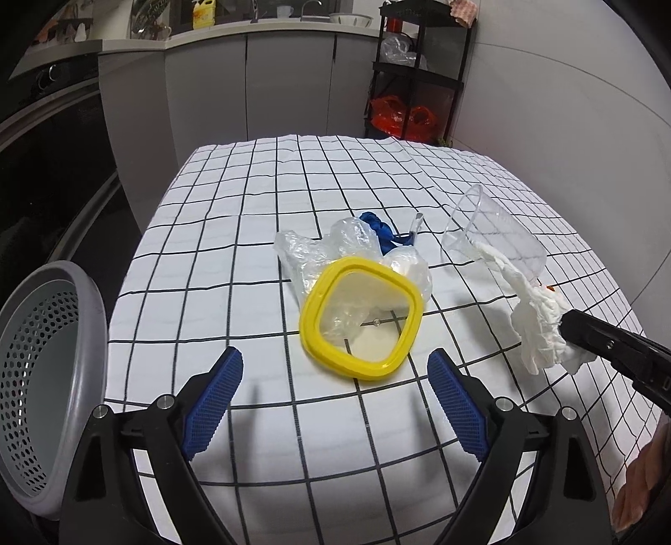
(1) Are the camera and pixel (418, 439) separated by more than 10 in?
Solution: Nope
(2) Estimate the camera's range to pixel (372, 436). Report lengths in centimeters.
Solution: About 12.5 cm
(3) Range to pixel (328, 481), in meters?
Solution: About 0.106 m
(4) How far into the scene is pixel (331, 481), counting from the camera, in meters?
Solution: About 0.106 m
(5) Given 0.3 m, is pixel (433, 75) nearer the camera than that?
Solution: Nope
